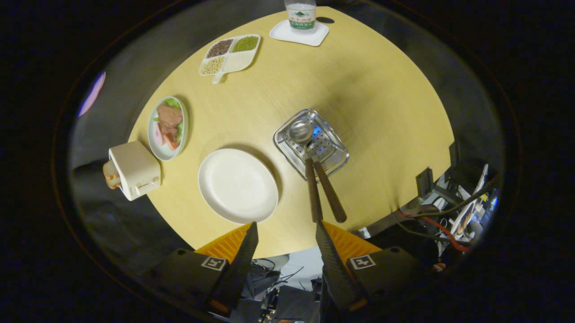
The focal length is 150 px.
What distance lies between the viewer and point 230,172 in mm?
320

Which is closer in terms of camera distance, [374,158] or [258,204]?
[374,158]

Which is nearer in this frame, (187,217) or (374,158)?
(374,158)

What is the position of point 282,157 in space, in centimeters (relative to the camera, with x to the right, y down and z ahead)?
(-1.7, -2.5, 30.6)

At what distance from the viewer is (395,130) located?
258 mm

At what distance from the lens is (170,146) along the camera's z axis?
289 millimetres

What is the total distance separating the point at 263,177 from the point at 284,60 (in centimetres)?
31.0

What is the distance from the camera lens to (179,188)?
1.190 feet

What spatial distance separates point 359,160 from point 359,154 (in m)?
0.013

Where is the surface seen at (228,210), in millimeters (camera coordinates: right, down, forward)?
(-161, 128, 343)

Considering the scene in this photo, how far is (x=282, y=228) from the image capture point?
35.3 cm

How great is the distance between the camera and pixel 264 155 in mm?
309

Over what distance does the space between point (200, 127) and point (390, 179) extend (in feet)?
1.583

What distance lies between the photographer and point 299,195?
0.322m

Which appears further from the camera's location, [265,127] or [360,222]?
[360,222]

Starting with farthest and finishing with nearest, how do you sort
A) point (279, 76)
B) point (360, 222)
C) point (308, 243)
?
point (308, 243) > point (360, 222) > point (279, 76)

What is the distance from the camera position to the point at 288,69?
0.253 metres

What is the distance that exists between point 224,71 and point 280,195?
1.218ft

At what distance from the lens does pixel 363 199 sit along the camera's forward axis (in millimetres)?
307

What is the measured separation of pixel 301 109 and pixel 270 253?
1.561 ft

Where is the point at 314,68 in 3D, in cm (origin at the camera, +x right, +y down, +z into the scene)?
(5.1, -24.7, 24.6)

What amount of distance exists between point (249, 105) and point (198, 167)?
0.223 metres

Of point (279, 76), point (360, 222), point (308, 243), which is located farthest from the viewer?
point (308, 243)
